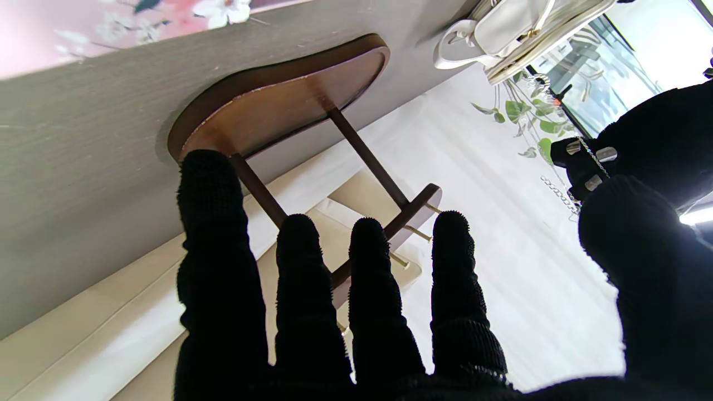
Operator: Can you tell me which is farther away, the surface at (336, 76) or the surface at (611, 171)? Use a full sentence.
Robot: Comparing the surface at (336, 76) with the surface at (611, 171), the object at greater depth is the surface at (336, 76).
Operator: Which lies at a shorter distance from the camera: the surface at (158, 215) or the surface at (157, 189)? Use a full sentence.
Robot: Weighing the surface at (158, 215) against the surface at (157, 189) for camera distance, the nearer is the surface at (157, 189).
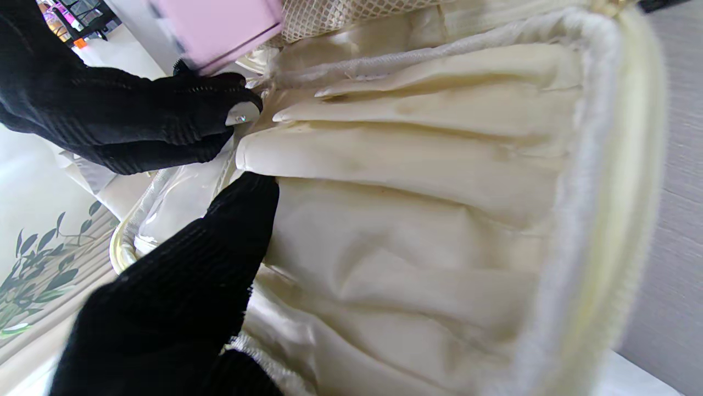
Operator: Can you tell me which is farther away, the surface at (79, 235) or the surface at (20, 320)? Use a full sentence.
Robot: Comparing the surface at (79, 235) with the surface at (20, 320), the object at greater depth is the surface at (79, 235).
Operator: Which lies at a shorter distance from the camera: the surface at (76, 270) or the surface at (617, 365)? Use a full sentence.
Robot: Weighing the surface at (76, 270) against the surface at (617, 365) for camera distance, the nearer is the surface at (617, 365).
